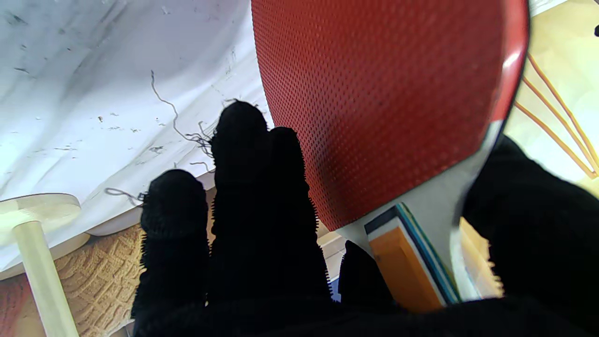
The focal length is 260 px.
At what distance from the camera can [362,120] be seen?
81mm

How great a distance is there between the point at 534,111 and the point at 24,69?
2.550ft

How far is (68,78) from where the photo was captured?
149 millimetres

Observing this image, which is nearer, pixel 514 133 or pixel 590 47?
pixel 514 133

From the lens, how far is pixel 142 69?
0.170m

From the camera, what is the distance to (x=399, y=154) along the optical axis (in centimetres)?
7.2

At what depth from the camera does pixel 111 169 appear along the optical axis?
260 millimetres

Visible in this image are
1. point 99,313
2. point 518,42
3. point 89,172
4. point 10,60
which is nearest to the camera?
point 518,42

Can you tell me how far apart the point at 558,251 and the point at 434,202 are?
2.4cm

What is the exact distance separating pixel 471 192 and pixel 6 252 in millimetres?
466

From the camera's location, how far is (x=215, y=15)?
162mm

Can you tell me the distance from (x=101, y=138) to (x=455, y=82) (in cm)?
25.1

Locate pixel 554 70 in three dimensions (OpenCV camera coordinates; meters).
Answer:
(0.593, -0.226, 0.579)

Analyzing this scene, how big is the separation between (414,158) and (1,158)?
262 mm

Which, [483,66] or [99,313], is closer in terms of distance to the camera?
[483,66]

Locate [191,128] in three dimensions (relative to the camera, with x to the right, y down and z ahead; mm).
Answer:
(-110, -42, 266)

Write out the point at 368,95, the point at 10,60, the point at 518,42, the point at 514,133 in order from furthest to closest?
the point at 514,133 > the point at 10,60 > the point at 368,95 > the point at 518,42

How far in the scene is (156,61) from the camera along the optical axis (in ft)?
0.555

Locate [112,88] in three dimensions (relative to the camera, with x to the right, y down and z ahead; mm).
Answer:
(-125, -54, 171)

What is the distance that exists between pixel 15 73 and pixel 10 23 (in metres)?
0.031

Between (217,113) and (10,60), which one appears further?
(217,113)

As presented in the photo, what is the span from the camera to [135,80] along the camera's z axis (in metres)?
0.175

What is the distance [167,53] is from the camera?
169mm
